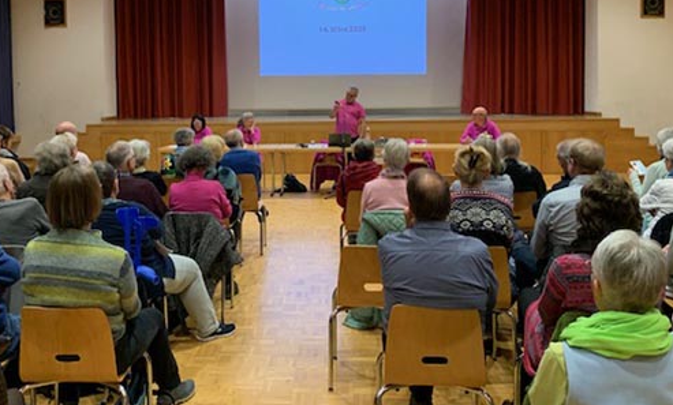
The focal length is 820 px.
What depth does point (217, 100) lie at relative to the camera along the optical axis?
13.4m

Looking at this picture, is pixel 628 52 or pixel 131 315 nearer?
pixel 131 315

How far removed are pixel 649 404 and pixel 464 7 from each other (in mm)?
12013

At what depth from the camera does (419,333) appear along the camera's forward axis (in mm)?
2929

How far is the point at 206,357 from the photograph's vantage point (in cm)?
442

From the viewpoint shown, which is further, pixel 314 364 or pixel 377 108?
pixel 377 108

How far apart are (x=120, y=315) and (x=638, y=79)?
11308 mm

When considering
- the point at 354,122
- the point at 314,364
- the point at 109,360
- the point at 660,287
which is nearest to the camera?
the point at 660,287

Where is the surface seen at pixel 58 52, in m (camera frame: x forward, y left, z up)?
(12.86, 4.40, 2.37)

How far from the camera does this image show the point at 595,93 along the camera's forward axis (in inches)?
504

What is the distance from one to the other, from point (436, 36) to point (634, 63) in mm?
3048

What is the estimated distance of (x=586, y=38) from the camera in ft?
43.1

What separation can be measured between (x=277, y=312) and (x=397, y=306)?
244cm

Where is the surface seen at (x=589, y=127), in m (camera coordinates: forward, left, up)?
(12.39, -3.75, 1.12)

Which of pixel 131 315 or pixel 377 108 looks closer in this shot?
pixel 131 315

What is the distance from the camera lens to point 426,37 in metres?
13.3

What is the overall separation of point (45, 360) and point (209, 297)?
6.17 feet

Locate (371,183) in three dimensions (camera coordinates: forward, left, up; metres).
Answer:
(4.90, -0.21, 0.11)

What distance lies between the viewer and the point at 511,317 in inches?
149

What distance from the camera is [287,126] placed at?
41.1ft

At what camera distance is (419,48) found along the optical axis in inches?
520

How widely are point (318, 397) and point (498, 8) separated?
10.3 m

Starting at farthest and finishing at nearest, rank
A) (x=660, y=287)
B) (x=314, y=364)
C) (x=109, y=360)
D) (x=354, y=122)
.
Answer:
(x=354, y=122), (x=314, y=364), (x=109, y=360), (x=660, y=287)
